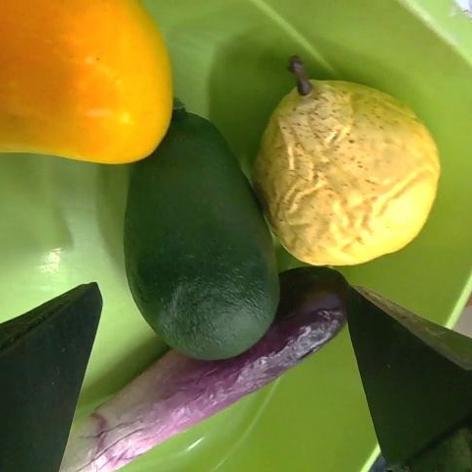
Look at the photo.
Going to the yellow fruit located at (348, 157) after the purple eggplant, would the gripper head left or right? Right
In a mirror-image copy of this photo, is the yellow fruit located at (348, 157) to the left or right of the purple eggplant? Left
